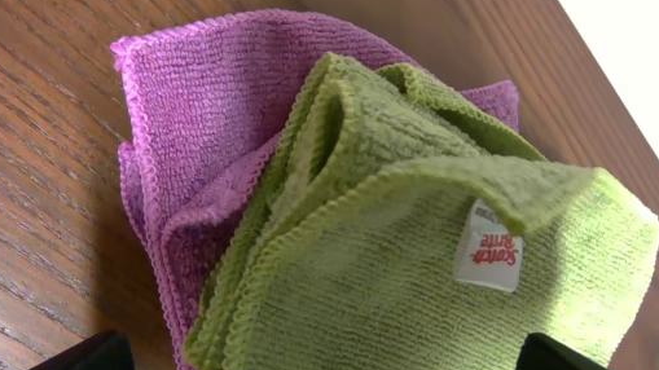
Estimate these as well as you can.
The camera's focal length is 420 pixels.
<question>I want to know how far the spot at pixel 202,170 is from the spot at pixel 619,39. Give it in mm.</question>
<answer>269</answer>
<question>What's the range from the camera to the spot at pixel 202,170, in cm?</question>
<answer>11.7</answer>
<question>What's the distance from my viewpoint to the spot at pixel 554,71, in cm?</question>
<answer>23.9</answer>
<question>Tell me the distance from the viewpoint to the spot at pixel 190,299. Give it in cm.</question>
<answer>11.5</answer>
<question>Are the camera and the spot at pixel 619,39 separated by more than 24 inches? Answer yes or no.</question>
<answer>No.</answer>
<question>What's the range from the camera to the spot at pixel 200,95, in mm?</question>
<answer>116</answer>
